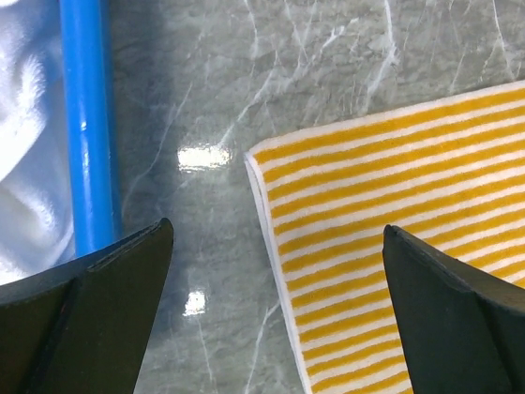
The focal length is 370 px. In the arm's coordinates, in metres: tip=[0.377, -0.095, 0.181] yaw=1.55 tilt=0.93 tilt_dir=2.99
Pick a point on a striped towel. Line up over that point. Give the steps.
Striped towel: at (483, 172)
Where the gripper would land: (251, 215)
Gap right in the picture ≈ 0.209 m
Gap up in the picture ≈ 0.042 m
Picture right, in the arm's axes = (cos(yaw), sin(yaw)) = (cos(1.55), sin(1.55)) = (0.021, 1.000)
Picture up, in the arm's axes = (-sin(yaw), cos(yaw)) = (-1.000, 0.021)
Move = gap right × picture right + gap up × picture up = 0.209 × (0.021, 1.000) + 0.042 × (-1.000, 0.021) = (-0.038, 0.210) m
Target = tip + move = (0.377, -0.095) + (-0.038, 0.210) = (0.339, 0.115) m
Length of the move = √((-0.038)² + 0.210²) = 0.213 m
Lined up to begin with (within 0.02 m)? 0.213 ≥ 0.02, so no
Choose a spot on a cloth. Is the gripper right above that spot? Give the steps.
Cloth: at (33, 225)
Where the gripper would land: (251, 215)
Gap right in the picture ≈ -0.122 m
Gap up in the picture ≈ -0.003 m
Picture right, in the arm's axes = (cos(yaw), sin(yaw)) = (cos(1.55), sin(1.55)) = (0.021, 1.000)
Picture up, in the arm's axes = (-sin(yaw), cos(yaw)) = (-1.000, 0.021)
Move = gap right × picture right + gap up × picture up = -0.122 × (0.021, 1.000) + (-0.003) × (-1.000, 0.021) = (0.000, -0.122) m
Target = tip + move = (0.377, -0.095) + (0.000, -0.122) = (0.377, -0.217) m
Length of the move = √(0.000² + (-0.122)²) = 0.122 m
Lined up (within 0.02 m)? 0.122 ≥ 0.02, so no
